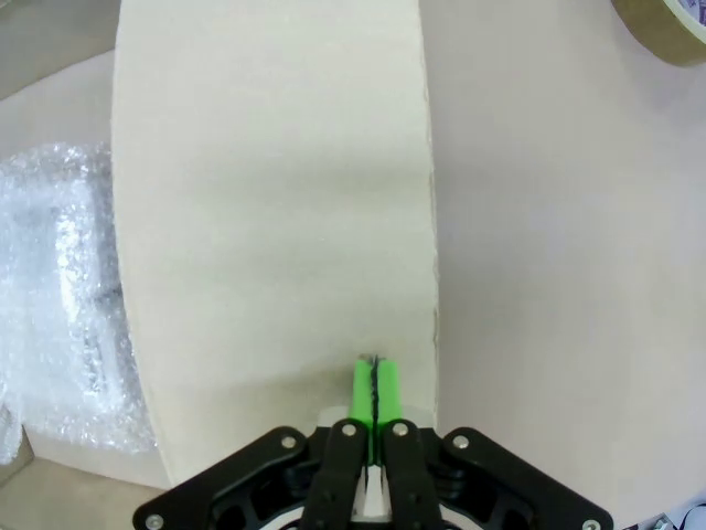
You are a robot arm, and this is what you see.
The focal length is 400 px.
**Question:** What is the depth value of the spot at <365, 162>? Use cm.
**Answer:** 13.1

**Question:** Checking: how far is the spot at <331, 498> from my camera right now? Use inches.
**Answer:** 3.1

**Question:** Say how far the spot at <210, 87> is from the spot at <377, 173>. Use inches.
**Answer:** 2.7

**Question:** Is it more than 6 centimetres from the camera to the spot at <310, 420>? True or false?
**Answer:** true

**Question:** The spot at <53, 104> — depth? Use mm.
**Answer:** 217

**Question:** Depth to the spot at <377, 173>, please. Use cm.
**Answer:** 13.2

